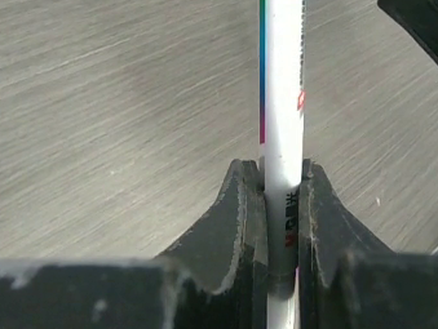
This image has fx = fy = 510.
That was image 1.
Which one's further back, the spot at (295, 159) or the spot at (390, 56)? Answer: spot at (390, 56)
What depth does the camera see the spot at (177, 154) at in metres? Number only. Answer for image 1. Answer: 0.390
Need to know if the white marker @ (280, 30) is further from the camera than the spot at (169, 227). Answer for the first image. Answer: no
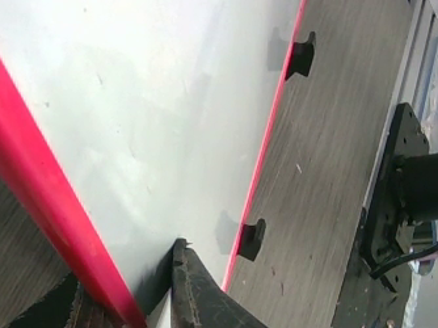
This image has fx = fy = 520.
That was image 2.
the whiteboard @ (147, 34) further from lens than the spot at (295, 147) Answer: no
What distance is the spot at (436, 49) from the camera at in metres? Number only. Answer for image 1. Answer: 0.282
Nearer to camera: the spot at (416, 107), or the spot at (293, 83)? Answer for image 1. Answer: spot at (293, 83)
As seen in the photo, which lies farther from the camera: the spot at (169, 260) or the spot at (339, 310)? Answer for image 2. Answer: spot at (339, 310)
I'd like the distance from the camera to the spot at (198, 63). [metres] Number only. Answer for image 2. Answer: 0.161
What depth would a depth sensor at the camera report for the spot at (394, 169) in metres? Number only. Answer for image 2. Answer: 0.519
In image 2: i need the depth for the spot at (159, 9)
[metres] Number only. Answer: 0.122
